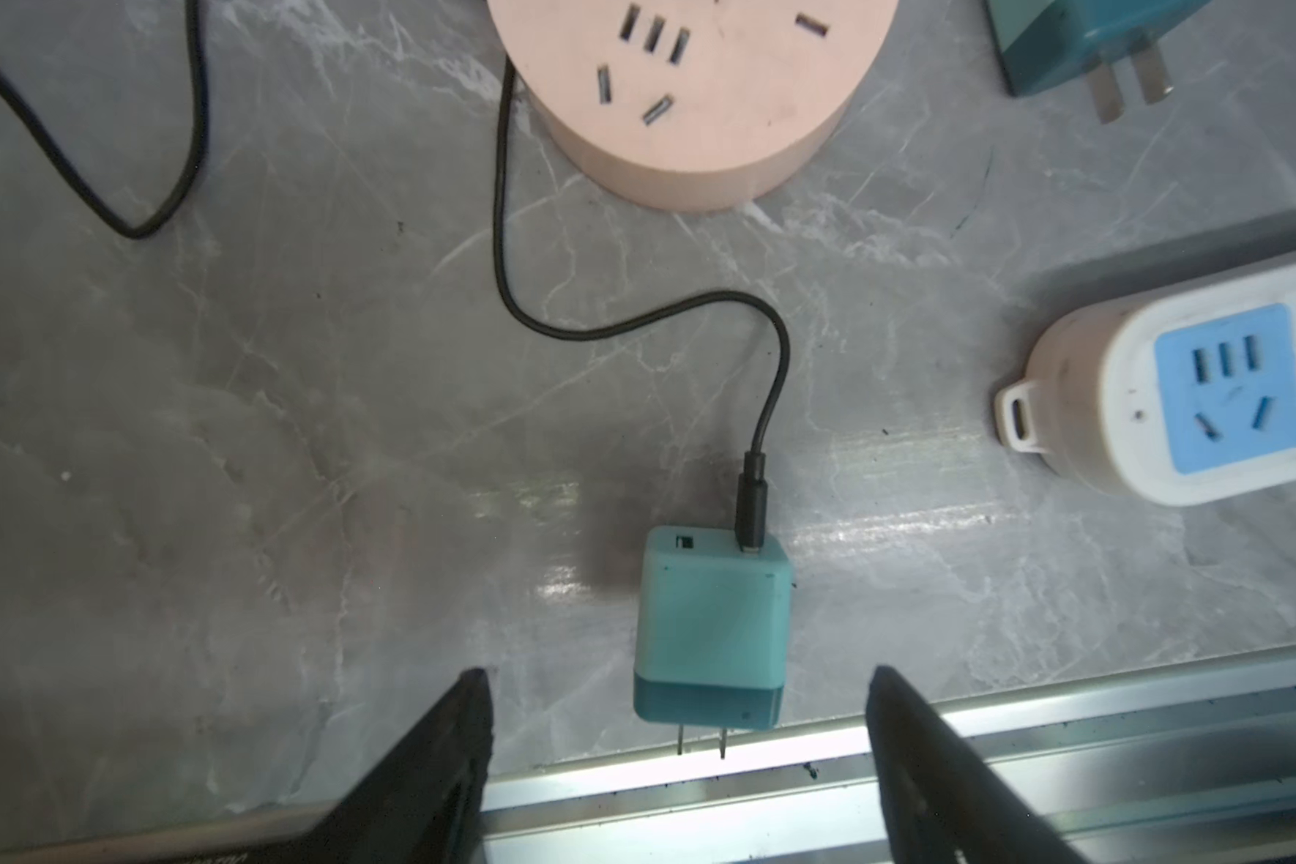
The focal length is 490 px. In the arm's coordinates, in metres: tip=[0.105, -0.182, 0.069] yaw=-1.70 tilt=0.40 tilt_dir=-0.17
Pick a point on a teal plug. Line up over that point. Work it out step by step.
Teal plug: pixel (711, 632)
Where the gripper would land: (675, 626)
Error right in the picture: about 0.009 m
Error up in the picture: about -0.001 m
Picture right, in the arm's axes = (cos(yaw), sin(yaw)) = (cos(-1.70), sin(-1.70)) = (-0.129, -0.992)
Picture up, in the arm's axes = (-sin(yaw), cos(yaw)) = (0.992, -0.129)
Move = error right * picture right + error up * picture up = 0.009 * (-0.129, -0.992) + (-0.001) * (0.992, -0.129) = (-0.002, -0.009) m
Target = tip + move = (0.105, -0.182) + (-0.002, -0.009) = (0.103, -0.191) m
Length of the move = sqrt((-0.002)^2 + (-0.009)^2) = 0.009 m
Lined up already (within 0.02 m)? 0.009 < 0.02, so yes
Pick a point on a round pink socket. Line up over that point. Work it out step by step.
Round pink socket: pixel (696, 85)
Where the gripper would land: (675, 626)
Error right in the picture: about 0.006 m
Error up in the picture: about 0.123 m
Picture right, in the arm's axes = (cos(yaw), sin(yaw)) = (cos(-1.70), sin(-1.70)) = (-0.129, -0.992)
Picture up, in the arm's axes = (-sin(yaw), cos(yaw)) = (0.992, -0.129)
Move = error right * picture right + error up * picture up = 0.006 * (-0.129, -0.992) + 0.123 * (0.992, -0.129) = (0.121, -0.022) m
Target = tip + move = (0.105, -0.182) + (0.121, -0.022) = (0.226, -0.204) m
Length of the move = sqrt(0.121^2 + (-0.022)^2) = 0.123 m
Lined up already (within 0.02 m)? 0.123 >= 0.02, so no
